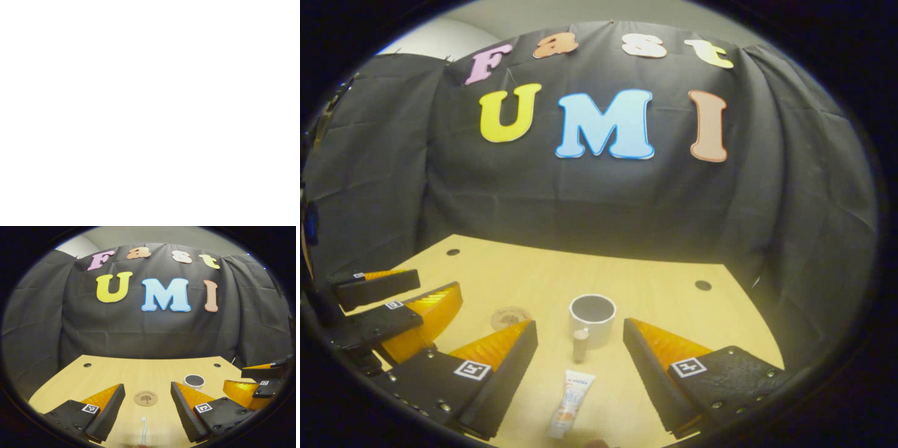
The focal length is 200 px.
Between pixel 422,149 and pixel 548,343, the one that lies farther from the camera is pixel 422,149.
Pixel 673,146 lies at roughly 0.630 m from the camera.
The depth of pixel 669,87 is 0.576 m.
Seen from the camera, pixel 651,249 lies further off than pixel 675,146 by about 0.111 m.
